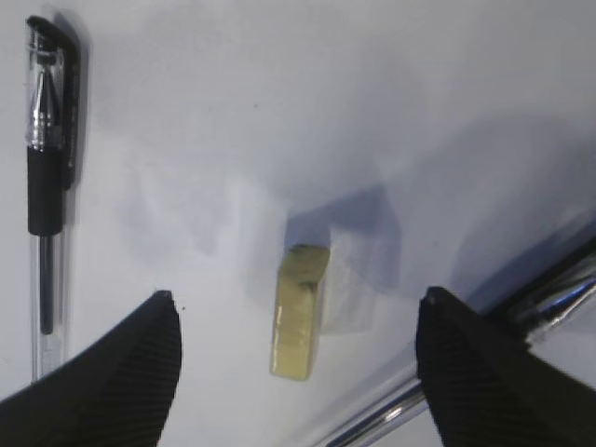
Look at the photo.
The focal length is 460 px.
The forward distance from the fingertips along the tool axis to the pale yellow eraser @ [304, 263] is 0.01 m.
Horizontally, the pen @ [52, 67] is offset from the gripper to the left.
Going by the hand-eye camera, the hand must shift toward the pen @ [52, 67] up.
